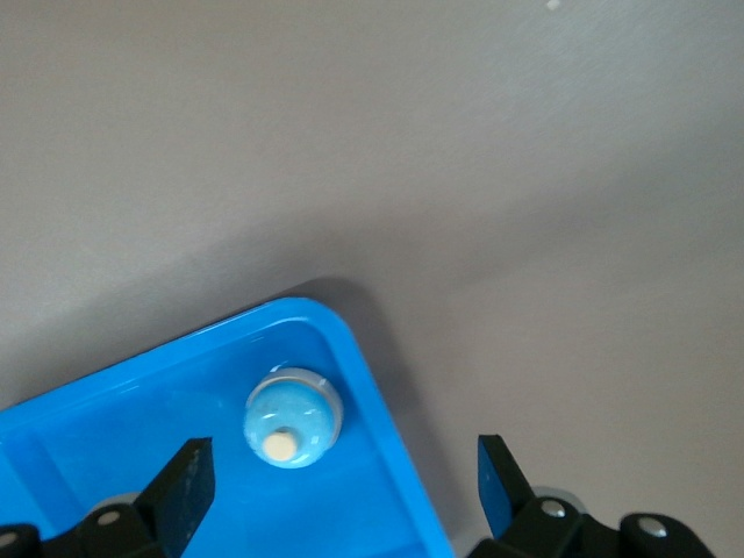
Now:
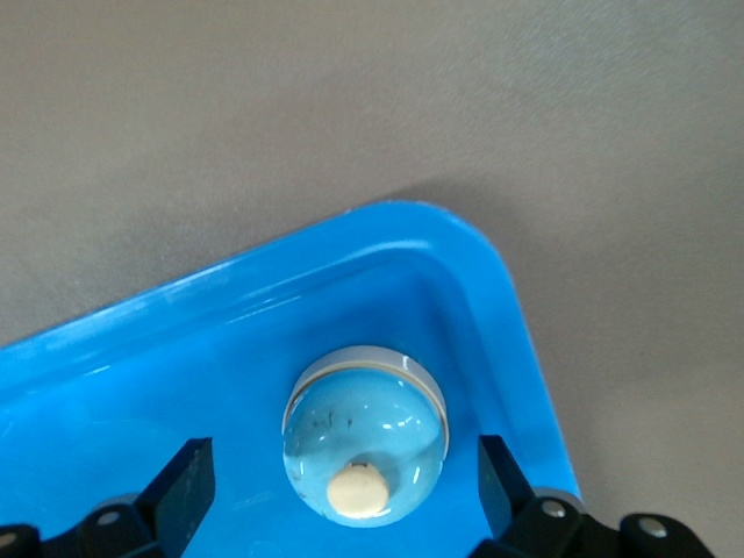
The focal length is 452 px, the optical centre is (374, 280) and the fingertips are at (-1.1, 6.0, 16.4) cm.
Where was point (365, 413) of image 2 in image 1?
[285, 405]
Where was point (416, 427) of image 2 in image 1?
[314, 413]
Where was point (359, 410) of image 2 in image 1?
[282, 404]
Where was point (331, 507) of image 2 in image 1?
[266, 454]
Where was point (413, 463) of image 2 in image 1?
[311, 432]
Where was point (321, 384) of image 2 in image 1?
[267, 388]
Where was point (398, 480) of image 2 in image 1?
[301, 441]
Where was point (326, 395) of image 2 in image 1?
[266, 395]
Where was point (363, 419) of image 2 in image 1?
[284, 408]
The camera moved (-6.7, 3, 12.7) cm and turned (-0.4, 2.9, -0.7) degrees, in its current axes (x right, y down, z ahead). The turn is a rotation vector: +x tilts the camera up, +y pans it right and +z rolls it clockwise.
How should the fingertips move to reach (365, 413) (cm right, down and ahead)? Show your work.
Match in image 1: (285, 405)
Lens distortion: small
Without the rotation = (285, 405) rotated by (0.4, -2.9, 0.7) degrees = (260, 402)
Shift in x = 260 − 365 = -105 px
Pixels from centre = 260 − 374 = -114 px
Depth = (focal length × move right − pixels from centre × move ahead) / shift = (452 × (-6.7) − (-114) × 12.7) / (-105) = (-3028.4 − (-1447.8)) / (-105) = -1580.6 / (-105) = 15.1 cm
Right of the camera = (x − centre x) × depth / focal length = (365 − 374) × 15.1 / 452 = -0.3 cm
Down from the camera = (y − centre y) × depth / focal length = (413 − 280) × 15.1 / 452 = 4.4 cm
From the fingertips = (right, down, depth) − fingertips = (-0.3, 4.4, 15.1) − (-1.1, 6.0, 16.4) = (0.8, -1.6, -1.3) cm
Between the fingers? maybe
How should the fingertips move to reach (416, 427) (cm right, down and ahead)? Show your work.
Match in image 1: (314, 413)
Lens distortion: small
Without the rotation = (314, 413) rotated by (0.4, -2.9, 0.7) degrees = (289, 410)
Shift in x = 289 − 416 = -127 px
Pixels from centre = 289 − 374 = -85 px
Depth = (focal length × move right − pixels from centre × move ahead) / shift = (452 × (-6.7) − (-85) × 12.7) / (-127) = (-3028.4 − (-1079.5)) / (-127) = -1948.9 / (-127) = 15.3 cm
Right of the camera = (x − centre x) × depth / focal length = (416 − 374) × 15.3 / 452 = 1.4 cm
Down from the camera = (y − centre y) × depth / focal length = (427 − 280) × 15.3 / 452 = 5.0 cm
From the fingertips = (right, down, depth) − fingertips = (1.4, 5.0, 15.3) − (-1.1, 6.0, 16.4) = (2.5, -1.0, -1.1) cm
Between the fingers? maybe
